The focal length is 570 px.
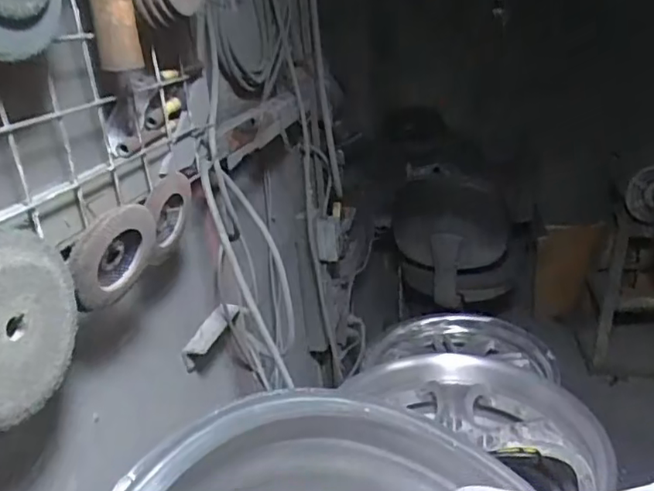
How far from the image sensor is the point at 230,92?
0.921 m

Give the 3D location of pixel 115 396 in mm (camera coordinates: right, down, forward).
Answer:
(-214, 153, 583)

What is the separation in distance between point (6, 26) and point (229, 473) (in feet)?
1.077

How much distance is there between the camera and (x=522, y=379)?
1.049 m

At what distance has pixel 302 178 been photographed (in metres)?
1.215

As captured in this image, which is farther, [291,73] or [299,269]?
[299,269]

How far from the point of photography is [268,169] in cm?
110.2

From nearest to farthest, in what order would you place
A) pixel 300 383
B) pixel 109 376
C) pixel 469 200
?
pixel 109 376, pixel 300 383, pixel 469 200

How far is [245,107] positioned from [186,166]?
1.250ft

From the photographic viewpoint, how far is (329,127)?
1.189 m

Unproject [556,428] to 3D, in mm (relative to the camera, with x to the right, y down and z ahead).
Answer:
(375, 299, 939)

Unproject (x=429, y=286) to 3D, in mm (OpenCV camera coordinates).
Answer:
(319, 128, 1781)

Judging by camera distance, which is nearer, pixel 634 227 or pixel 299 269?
pixel 299 269

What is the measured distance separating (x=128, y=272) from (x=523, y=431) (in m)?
0.718

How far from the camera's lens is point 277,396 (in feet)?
1.439

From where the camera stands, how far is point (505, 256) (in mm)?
1762

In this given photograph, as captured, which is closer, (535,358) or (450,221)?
(535,358)

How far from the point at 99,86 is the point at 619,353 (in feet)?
5.942

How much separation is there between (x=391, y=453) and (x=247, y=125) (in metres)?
0.553

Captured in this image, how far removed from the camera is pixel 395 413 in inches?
19.87

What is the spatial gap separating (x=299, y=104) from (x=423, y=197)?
0.709m

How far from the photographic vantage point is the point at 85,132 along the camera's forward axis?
478 millimetres

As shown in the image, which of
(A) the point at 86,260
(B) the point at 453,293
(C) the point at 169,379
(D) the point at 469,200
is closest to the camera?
(A) the point at 86,260
